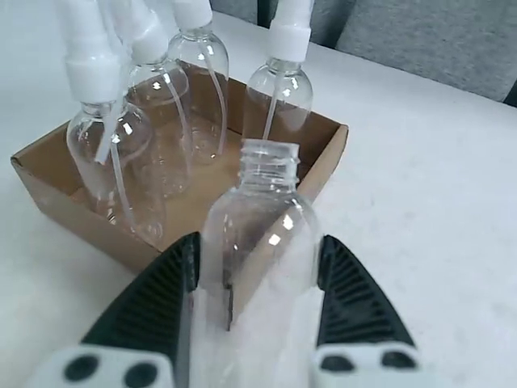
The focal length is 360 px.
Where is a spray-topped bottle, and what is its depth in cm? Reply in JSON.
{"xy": [110, 137], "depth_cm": 17.0}
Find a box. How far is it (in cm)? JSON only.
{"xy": [44, 165], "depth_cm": 21.8}
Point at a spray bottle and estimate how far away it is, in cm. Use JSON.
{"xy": [158, 82], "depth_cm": 20.1}
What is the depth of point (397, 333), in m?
0.08
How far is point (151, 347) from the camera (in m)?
0.08
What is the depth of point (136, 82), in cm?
19.7
